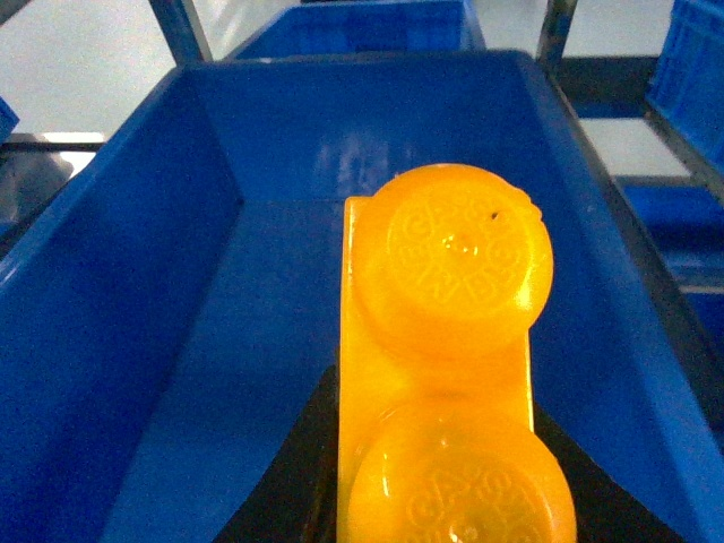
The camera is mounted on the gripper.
### Compare the depth of the surface at <697, 147> and the surface at <161, 398>; which is closer to the camera?
surface at <161, 398>

### As seen in the photo, which lies farther from the camera: the surface at <413, 517> or the surface at <160, 467>?
surface at <160, 467>

### the depth at the surface at <403, 252>? Answer in m. Number only.
0.061

### How much distance separates the camera from the surface at <407, 457>? Answer in m. Number only.
0.061

